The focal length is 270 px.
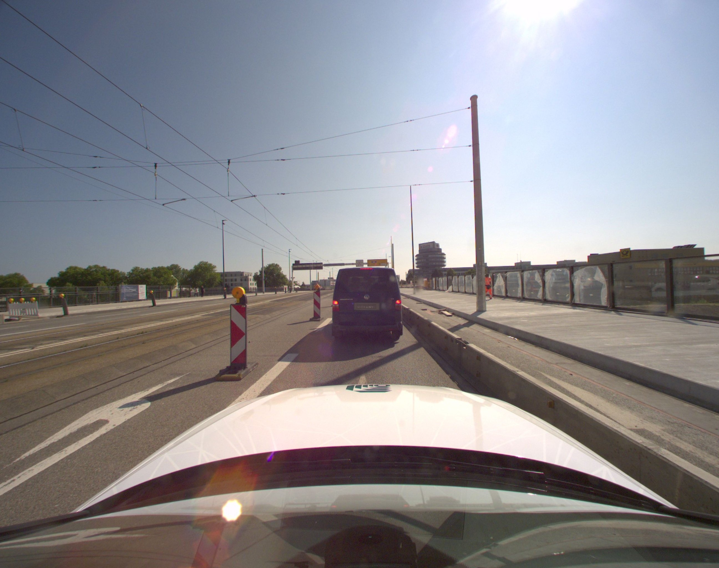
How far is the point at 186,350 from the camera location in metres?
6.15

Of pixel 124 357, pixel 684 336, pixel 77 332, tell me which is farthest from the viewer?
pixel 77 332

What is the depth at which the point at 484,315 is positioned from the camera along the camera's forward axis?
10764 mm

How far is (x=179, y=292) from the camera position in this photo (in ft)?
129

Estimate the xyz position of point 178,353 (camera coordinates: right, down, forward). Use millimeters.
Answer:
(-4113, 1539, 5935)

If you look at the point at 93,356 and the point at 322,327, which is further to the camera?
the point at 322,327

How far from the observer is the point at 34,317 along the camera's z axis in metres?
16.6

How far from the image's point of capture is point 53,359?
5.12 m

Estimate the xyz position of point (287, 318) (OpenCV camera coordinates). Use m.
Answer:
(-3.37, 1.57, 11.74)

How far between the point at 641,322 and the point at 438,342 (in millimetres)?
6369

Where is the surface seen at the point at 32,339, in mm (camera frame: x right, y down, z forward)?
(-9285, 1571, 7525)

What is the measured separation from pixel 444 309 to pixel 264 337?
32.5 ft

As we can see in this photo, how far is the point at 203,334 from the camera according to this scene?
745 centimetres

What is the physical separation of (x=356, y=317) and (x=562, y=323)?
6.32 m

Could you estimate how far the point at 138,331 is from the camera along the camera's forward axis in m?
8.23

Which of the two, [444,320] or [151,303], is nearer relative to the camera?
[444,320]

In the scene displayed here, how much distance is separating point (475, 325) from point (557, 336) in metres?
3.54

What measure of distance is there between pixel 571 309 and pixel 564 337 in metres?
5.89

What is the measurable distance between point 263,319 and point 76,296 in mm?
27346

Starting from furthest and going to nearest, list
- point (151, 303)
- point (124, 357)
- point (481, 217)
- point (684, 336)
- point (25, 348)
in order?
1. point (151, 303)
2. point (481, 217)
3. point (25, 348)
4. point (684, 336)
5. point (124, 357)

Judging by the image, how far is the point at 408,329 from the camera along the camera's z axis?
8.79m

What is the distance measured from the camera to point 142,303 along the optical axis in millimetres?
28469
